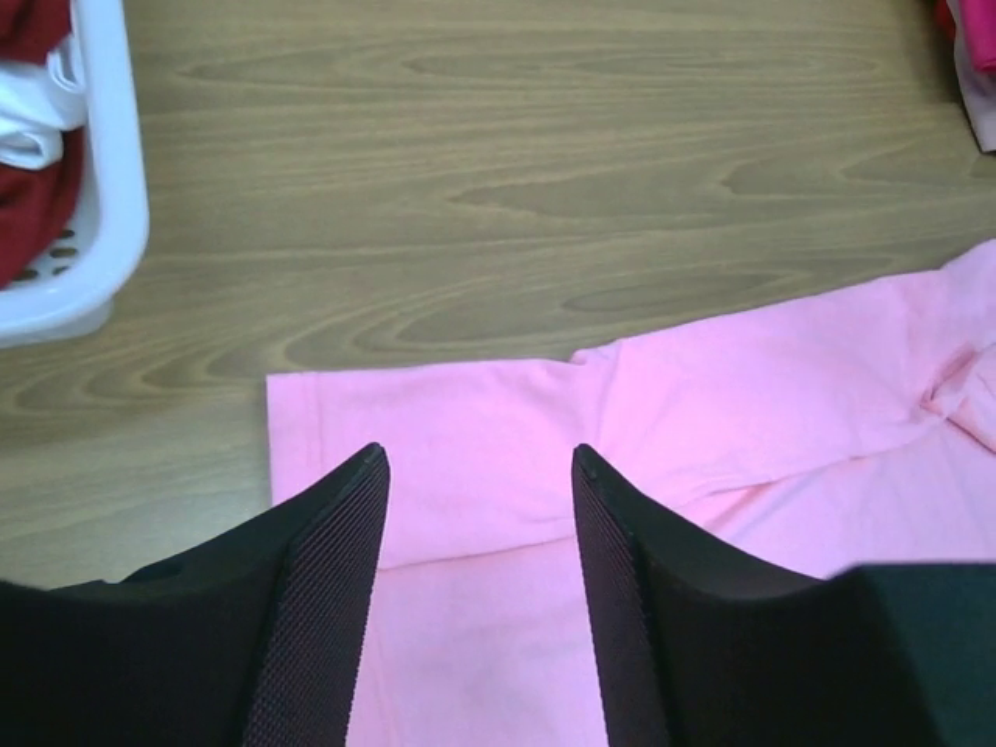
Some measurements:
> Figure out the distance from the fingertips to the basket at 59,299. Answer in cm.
approx 13.8 centimetres
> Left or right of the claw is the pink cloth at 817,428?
Pretty sure it's right.
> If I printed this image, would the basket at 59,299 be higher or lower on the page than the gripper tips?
In the image, the basket at 59,299 appears higher than the gripper tips.
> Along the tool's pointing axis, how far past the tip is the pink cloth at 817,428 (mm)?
Approx. 134 millimetres.
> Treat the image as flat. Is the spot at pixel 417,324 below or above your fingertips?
The spot at pixel 417,324 appears above the fingertips in the image.
